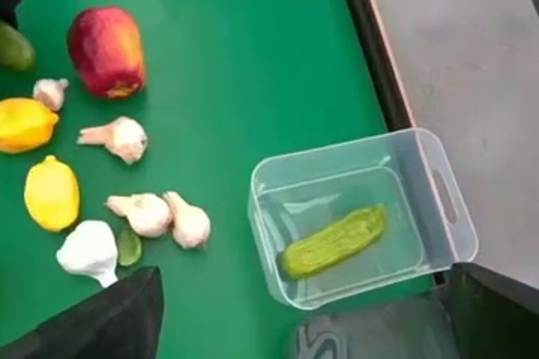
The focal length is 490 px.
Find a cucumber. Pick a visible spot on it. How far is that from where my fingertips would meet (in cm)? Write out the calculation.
Where the fingertips would meet: at (297, 292), depth ≈ 10.9 cm
Cucumber: at (320, 251), depth ≈ 48.2 cm
Forward = object depth - fingertip depth = 48.2 - 10.9 = 37.3 cm
Right of the fingertips ≈ 5.9 cm
Down from the fingertips ≈ 2.3 cm
Straight-line distance = √(forward² + right² + down²) = √(37.3² + 5.9² + 2.3²) = 37.8 cm
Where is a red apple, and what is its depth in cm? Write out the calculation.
Position in the image: (107, 56)
Edge pixels: (102, 8), (110, 98)
Apparent span = √((110 - 102)² + (98 - 8)²) = 90 px
True span ≈ 8.6 cm
Depth = focal length × true span / apparent span = 490 × 8.6 / 90 = 46.8 cm
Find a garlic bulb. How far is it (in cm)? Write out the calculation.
Position in the image: (143, 209)
Edge pixels: (117, 215), (171, 215)
Apparent span = 171 - 117 = 54 px
True span ≈ 5.6 cm
Depth = focal length × true span / apparent span = 490 × 5.6 / 54 = 50.8 cm
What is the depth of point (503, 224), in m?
1.670
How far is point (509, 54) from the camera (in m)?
1.891
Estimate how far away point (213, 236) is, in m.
0.514
